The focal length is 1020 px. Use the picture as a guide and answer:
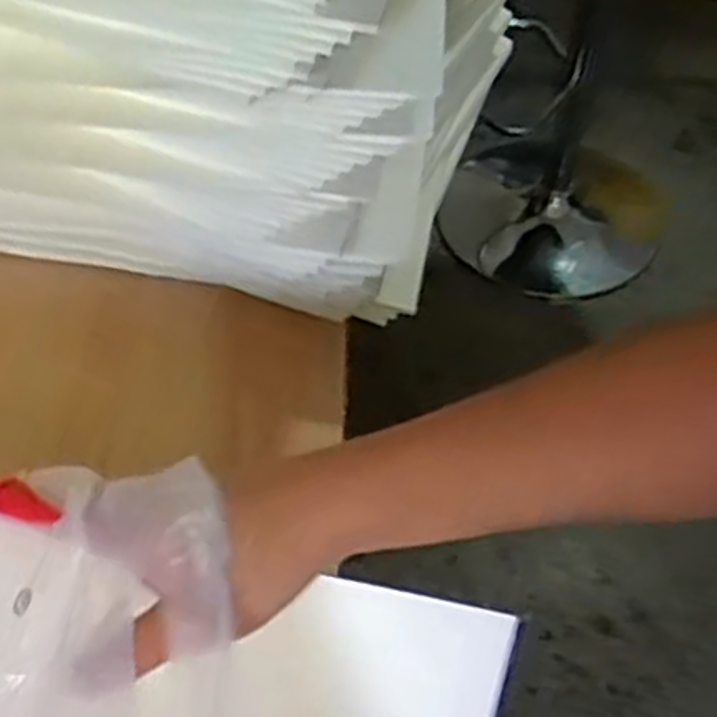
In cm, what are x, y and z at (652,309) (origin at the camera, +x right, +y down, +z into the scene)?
(51.1, -8.0, 185.9)

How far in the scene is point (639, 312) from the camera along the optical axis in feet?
6.022

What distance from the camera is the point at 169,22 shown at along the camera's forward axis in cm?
49.2

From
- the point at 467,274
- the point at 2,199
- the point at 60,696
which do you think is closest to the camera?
the point at 60,696

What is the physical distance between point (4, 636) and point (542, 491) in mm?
218

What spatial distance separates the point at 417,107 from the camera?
0.530 meters

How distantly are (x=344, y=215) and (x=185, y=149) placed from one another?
0.096 m

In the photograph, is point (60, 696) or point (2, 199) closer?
point (60, 696)

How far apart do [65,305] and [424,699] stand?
35.4 centimetres

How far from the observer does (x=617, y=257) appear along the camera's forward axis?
6.485 feet

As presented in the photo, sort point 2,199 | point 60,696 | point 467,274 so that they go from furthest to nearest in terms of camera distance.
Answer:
1. point 467,274
2. point 2,199
3. point 60,696

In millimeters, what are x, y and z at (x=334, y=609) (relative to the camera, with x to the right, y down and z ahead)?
(-11, 112, 446)

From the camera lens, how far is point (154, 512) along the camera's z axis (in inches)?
15.48

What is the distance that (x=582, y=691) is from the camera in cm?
134.7

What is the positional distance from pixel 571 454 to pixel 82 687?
20.8cm

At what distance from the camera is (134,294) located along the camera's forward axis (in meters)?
0.669

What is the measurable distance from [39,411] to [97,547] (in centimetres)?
28.0

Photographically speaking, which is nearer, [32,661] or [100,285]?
[32,661]

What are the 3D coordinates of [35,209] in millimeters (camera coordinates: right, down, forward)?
(-199, -90, 618)

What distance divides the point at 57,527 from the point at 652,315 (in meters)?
1.601

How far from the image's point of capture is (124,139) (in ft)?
1.866

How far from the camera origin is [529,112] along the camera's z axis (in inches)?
79.38
